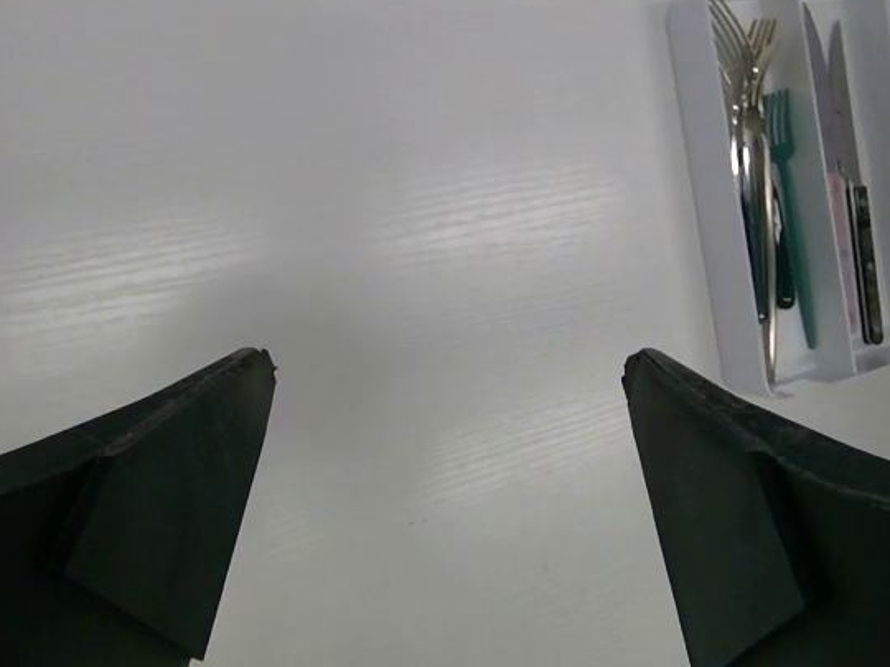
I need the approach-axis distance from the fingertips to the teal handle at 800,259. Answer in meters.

The teal handle at 800,259 lies ahead of the gripper tips, along the gripper axis, by 0.202 meters.

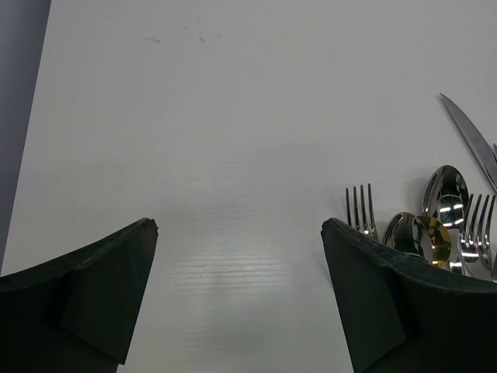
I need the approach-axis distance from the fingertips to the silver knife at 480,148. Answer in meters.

The silver knife at 480,148 lies ahead of the gripper tips, along the gripper axis, by 0.126 meters.

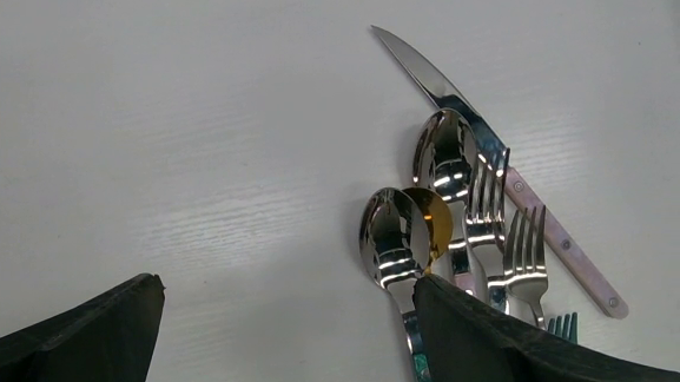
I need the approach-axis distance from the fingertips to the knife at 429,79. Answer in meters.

The knife at 429,79 lies ahead of the gripper tips, along the gripper axis, by 0.167 meters.

